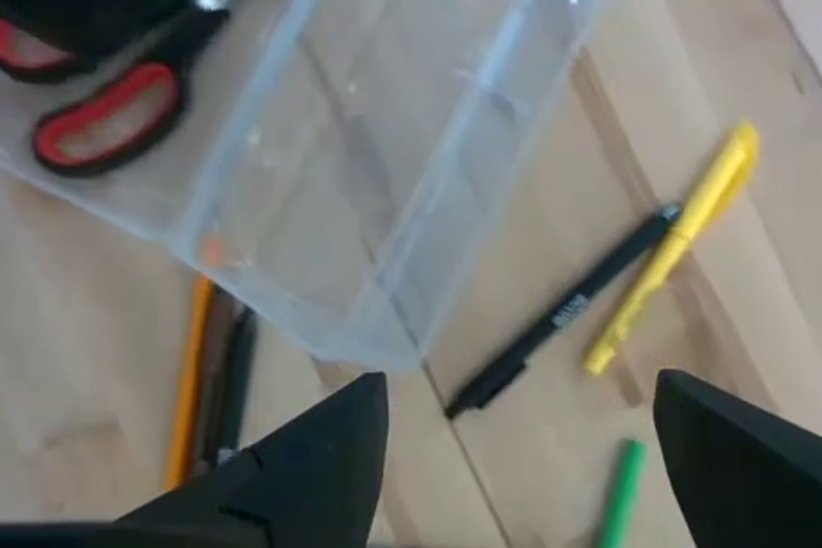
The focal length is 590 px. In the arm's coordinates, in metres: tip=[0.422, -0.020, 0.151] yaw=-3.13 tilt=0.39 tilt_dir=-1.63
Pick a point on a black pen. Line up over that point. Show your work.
Black pen: at (493, 378)
Where the gripper would land: (492, 355)
Error right in the picture ≈ 0.001 m
Error up in the picture ≈ -0.011 m
Picture right, in the arm's axes = (cos(yaw), sin(yaw)) = (cos(-3.13), sin(-3.13)) = (-1.000, -0.012)
Picture up, in the arm's axes = (-sin(yaw), cos(yaw)) = (0.012, -1.000)
Move = error right × picture right + error up × picture up = 0.001 × (-1.000, -0.012) + (-0.011) × (0.012, -1.000) = (-0.001, 0.011) m
New position = tip + move = (0.422, -0.020) + (-0.001, 0.011) = (0.421, -0.009) m
Distance to move = √((-0.001)² + 0.011²) = 0.011 m
Lined up to begin with (within 0.02 m)? 0.011 < 0.02, so yes
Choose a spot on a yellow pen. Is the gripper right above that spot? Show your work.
Yellow pen: at (731, 169)
Where the gripper would land: (492, 355)
Error right in the picture ≈ 0.111 m
Error up in the picture ≈ 0.087 m
Picture right, in the arm's axes = (cos(yaw), sin(yaw)) = (cos(-3.13), sin(-3.13)) = (-1.000, -0.012)
Picture up, in the arm's axes = (-sin(yaw), cos(yaw)) = (0.012, -1.000)
Move = error right × picture right + error up × picture up = 0.111 × (-1.000, -0.012) + 0.087 × (0.012, -1.000) = (-0.110, -0.088) m
New position = tip + move = (0.422, -0.020) + (-0.110, -0.088) = (0.312, -0.108) m
Distance to move = √((-0.110)² + (-0.088)²) = 0.141 m
Lined up (within 0.02 m)? 0.141 ≥ 0.02, so no
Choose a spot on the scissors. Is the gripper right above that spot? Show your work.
Scissors: at (83, 138)
Where the gripper would land: (492, 355)
Error right in the picture ≈ -0.182 m
Error up in the picture ≈ 0.095 m
Picture right, in the arm's axes = (cos(yaw), sin(yaw)) = (cos(-3.13), sin(-3.13)) = (-1.000, -0.012)
Picture up, in the arm's axes = (-sin(yaw), cos(yaw)) = (0.012, -1.000)
Move = error right × picture right + error up × picture up = -0.182 × (-1.000, -0.012) + 0.095 × (0.012, -1.000) = (0.183, -0.093) m
New position = tip + move = (0.422, -0.020) + (0.183, -0.093) = (0.605, -0.113) m
Distance to move = √(0.183² + (-0.093)²) = 0.205 m
Lined up (within 0.02 m)? 0.205 ≥ 0.02, so no
